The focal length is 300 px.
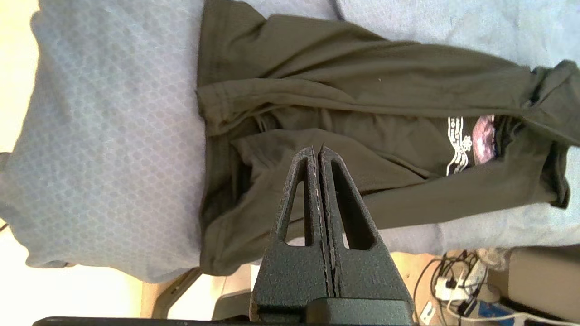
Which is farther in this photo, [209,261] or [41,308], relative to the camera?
[41,308]

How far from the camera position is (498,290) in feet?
3.829

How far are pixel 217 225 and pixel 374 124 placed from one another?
0.192 metres

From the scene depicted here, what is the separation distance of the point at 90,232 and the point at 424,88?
358 mm

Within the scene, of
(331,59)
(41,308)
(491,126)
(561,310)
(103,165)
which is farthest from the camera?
(561,310)

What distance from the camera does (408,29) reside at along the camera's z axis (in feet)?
1.203

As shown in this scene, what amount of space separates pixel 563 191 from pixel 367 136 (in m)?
0.371

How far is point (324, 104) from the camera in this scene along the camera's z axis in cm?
27.3

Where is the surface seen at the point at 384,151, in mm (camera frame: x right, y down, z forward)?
(103, -18, 323)

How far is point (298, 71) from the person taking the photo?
0.887ft

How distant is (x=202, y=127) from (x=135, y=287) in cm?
65.2

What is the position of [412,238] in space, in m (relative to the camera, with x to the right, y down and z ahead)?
(0.164, 0.094, 0.397)

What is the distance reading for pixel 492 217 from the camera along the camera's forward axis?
0.435m

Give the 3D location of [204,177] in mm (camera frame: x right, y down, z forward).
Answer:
(-74, 7, 259)

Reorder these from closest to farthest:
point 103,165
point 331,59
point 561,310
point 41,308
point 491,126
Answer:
1. point 103,165
2. point 331,59
3. point 491,126
4. point 41,308
5. point 561,310

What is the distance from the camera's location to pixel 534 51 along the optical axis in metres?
0.507

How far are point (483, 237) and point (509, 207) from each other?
0.058m

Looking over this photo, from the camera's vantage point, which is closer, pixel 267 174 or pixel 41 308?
pixel 267 174

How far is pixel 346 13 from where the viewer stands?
0.323 meters

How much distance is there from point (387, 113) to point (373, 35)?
0.270 ft

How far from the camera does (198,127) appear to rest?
0.251 metres

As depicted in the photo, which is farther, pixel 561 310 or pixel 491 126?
pixel 561 310

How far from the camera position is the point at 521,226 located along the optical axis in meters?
0.479
